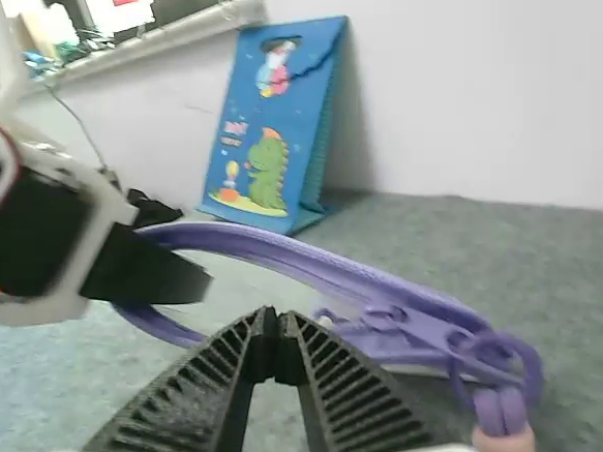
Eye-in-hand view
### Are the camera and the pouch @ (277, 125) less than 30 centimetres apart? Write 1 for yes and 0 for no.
0

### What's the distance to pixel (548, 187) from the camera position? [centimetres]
It's 44.6 centimetres away.

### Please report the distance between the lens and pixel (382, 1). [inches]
Around 19.3 inches.

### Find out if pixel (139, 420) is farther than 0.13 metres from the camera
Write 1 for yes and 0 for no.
0

